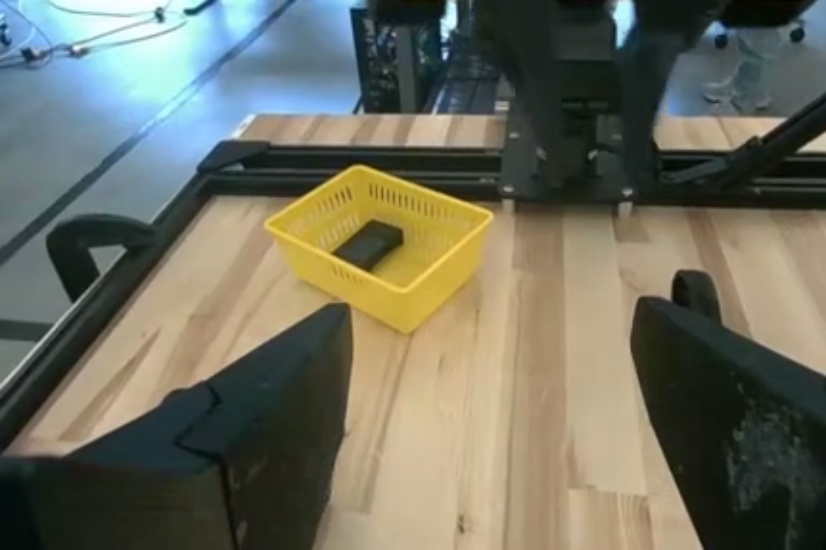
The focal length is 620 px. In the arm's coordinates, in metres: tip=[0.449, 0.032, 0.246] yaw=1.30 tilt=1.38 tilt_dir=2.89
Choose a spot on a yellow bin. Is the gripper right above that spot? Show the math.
Yellow bin: at (424, 290)
Where the gripper would land: below the picture
Gap right in the picture: about -0.041 m
Gap up in the picture: about 0.267 m
Picture right, in the arm's axes = (cos(yaw), sin(yaw)) = (cos(1.30), sin(1.30)) = (0.267, 0.964)
Picture up, in the arm's axes = (-sin(yaw), cos(yaw)) = (-0.964, 0.267)
Move = gap right * picture right + gap up * picture up = -0.041 * (0.267, 0.964) + 0.267 * (-0.964, 0.267) = (-0.268, 0.032) m
New position = tip + move = (0.449, 0.032) + (-0.268, 0.032) = (0.181, 0.064) m
Length of the move = sqrt((-0.268)^2 + 0.032^2) = 0.270 m
Lined up (within 0.02 m)? 0.270 >= 0.02, so no
